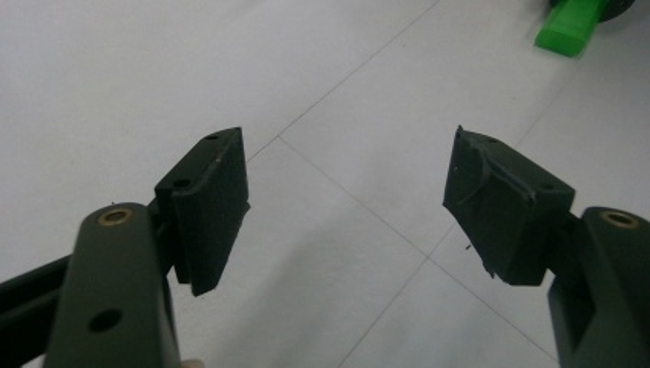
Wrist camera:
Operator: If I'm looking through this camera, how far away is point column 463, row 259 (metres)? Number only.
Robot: 0.138
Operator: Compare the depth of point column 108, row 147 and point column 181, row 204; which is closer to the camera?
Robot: point column 181, row 204
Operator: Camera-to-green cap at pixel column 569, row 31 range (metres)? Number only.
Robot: 0.178
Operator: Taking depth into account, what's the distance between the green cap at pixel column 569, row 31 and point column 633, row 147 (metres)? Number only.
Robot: 0.070
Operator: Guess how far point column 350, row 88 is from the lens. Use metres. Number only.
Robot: 0.184
